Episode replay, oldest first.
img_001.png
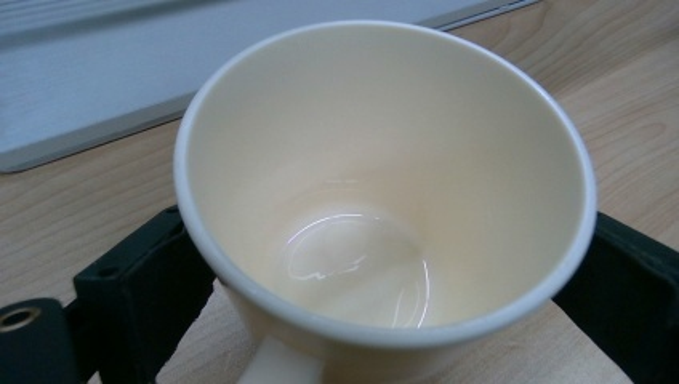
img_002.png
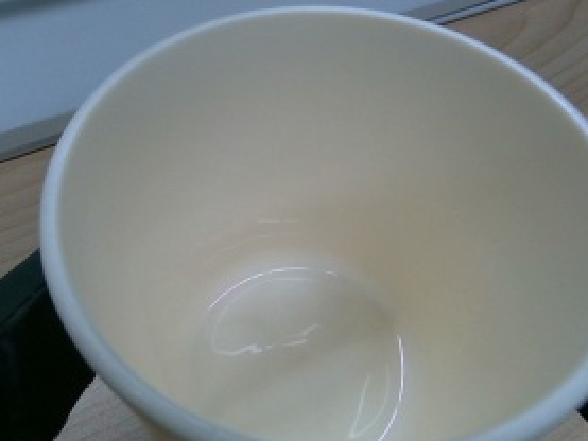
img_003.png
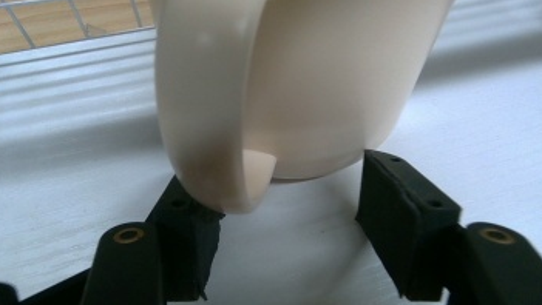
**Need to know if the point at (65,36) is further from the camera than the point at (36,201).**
yes

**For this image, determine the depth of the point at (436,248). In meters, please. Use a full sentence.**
Looking through the camera, the point at (436,248) is about 0.069m away.

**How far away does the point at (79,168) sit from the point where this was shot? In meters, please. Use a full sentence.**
Judging by eye, the point at (79,168) is 0.118m from the camera.

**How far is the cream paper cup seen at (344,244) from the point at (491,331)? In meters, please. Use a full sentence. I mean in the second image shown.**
Between the cream paper cup seen at (344,244) and the point at (491,331), the distance is 0.048m.

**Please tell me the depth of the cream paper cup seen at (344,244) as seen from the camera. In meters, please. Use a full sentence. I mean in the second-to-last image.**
The camera sees the cream paper cup seen at (344,244) at a depth of 0.128m.

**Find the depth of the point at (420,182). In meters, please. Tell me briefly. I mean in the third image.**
Measured from the camera, the point at (420,182) is 0.077m away.

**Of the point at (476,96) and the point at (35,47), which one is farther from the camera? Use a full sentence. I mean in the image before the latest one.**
Of the point at (35,47) and the point at (476,96), the one with the larger depth is the point at (35,47).

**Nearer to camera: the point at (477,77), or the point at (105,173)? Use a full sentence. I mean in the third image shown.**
The point at (477,77) and the point at (105,173) differ in depth, and the closer of them is the point at (105,173).

